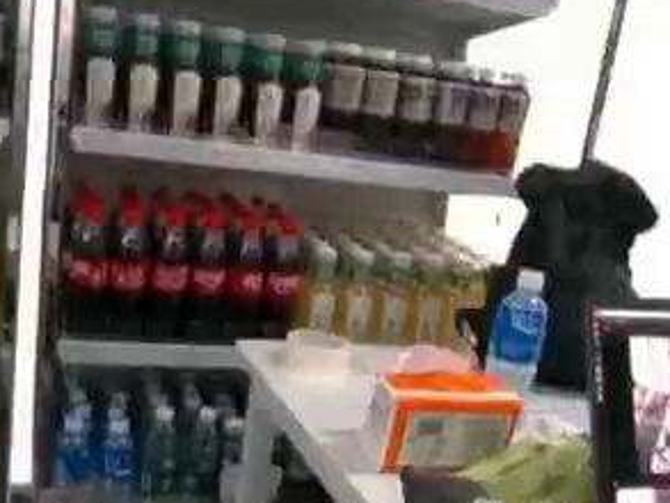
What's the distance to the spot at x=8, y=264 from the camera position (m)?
1.11 m
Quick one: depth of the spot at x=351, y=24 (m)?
1.69 m
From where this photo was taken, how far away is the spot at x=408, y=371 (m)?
0.87 m
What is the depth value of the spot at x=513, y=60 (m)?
2.01 m
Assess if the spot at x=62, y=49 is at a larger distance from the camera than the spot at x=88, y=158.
no
